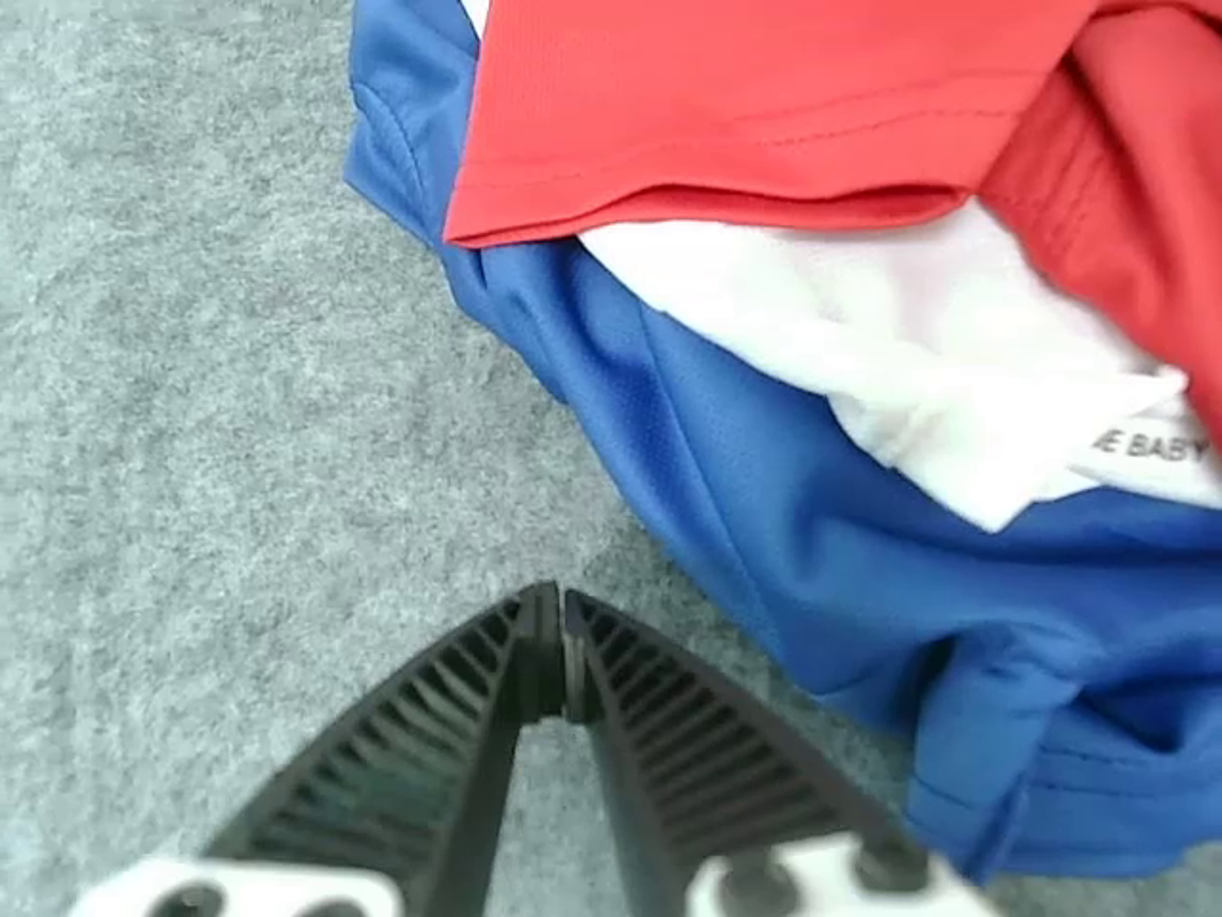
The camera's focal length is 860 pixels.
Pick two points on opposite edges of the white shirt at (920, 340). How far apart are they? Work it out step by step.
Actual span ≈ 4.5 cm
Opposite edges: (853, 440), (999, 225)
Span in pixels = √((999 − 853)² + (440 − 225)²) = 260 px
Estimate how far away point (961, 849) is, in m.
0.136
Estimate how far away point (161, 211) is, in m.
0.223
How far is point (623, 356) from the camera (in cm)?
16.2
